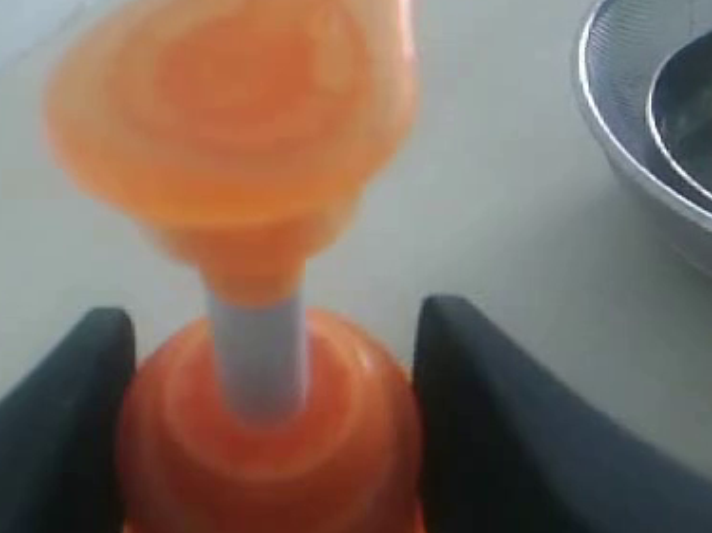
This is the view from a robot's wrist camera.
Q: Quick one: depth of point <302, 469>? In centimetres, please.
A: It's 11.1 cm away.
Q: Guess how far point <523, 247> is from the lens. In centimetres, please.
A: Roughly 44.0 cm.
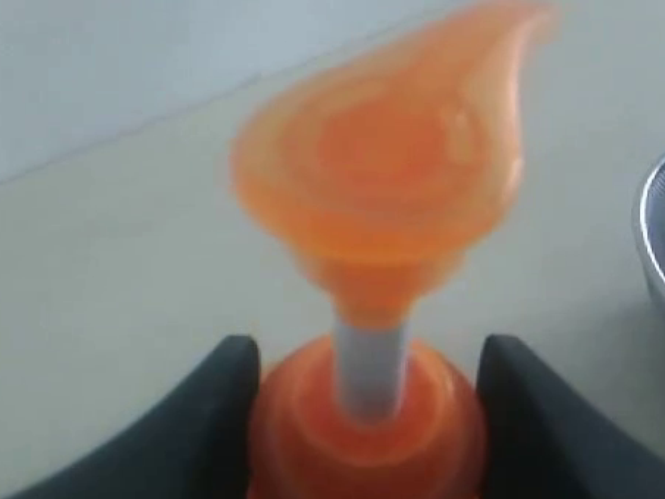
Q: Quick one: depth of point <479, 282>? In centimetres, please.
A: It's 45.1 cm away.
Q: Guess how far point <395, 8> is from the lens. In centimetres, please.
A: Roughly 65.1 cm.
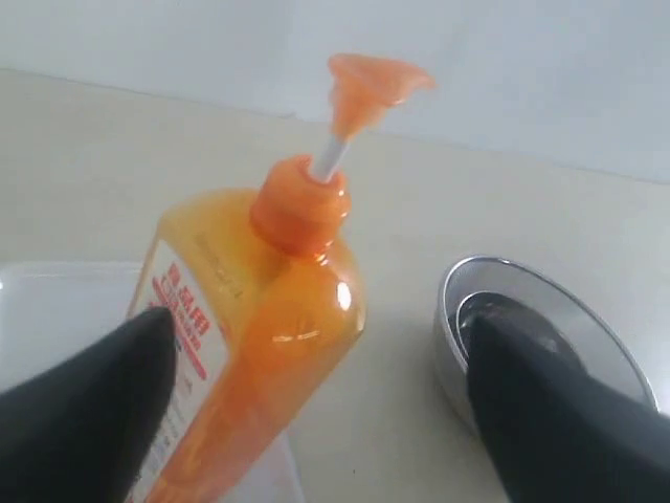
Q: Quick one: depth of point <598, 279>? In centimetres, please.
A: It's 74.6 cm away.
Q: Guess how far point <264, 151> is from the lens. In centimetres, please.
A: Roughly 64.7 cm.
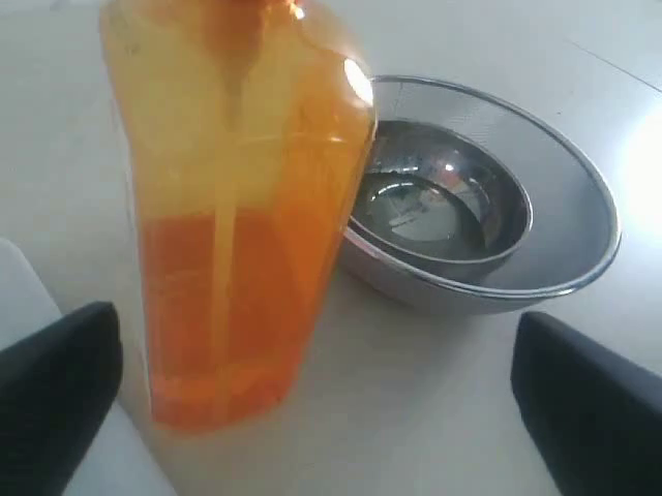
Q: Quick one: depth of point <440, 218>? In centimetres, please.
A: It's 36.6 cm away.
Q: Guess how far point <542, 184> is from the lens. In centimetres, please.
A: Roughly 38.8 cm.
